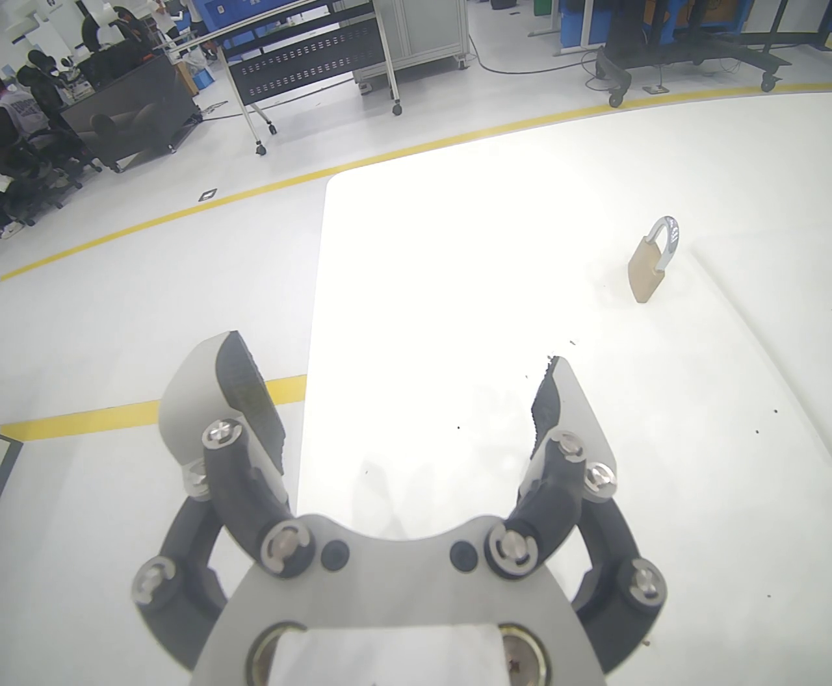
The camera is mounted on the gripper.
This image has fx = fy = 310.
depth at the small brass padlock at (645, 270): 24.1 cm
